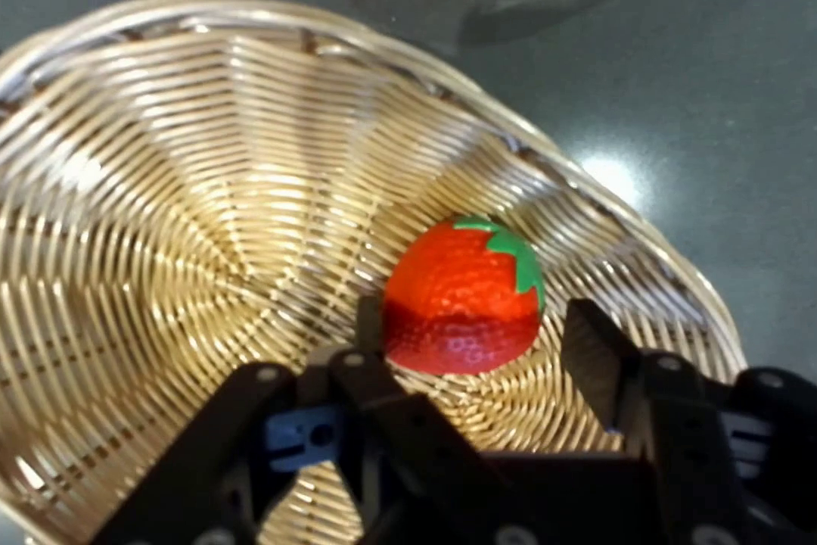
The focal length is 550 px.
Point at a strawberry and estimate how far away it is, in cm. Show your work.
Position in the image: (463, 296)
Endpoints: (383, 295), (542, 295)
Apparent span = 542 - 383 = 159 px
Physical span ≈ 4.6 cm
Distance = focal length · physical span / apparent span = 550 · 4.6 / 159 = 15.9 cm
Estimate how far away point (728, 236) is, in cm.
20.3
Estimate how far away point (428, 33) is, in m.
0.178
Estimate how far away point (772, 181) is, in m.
0.200
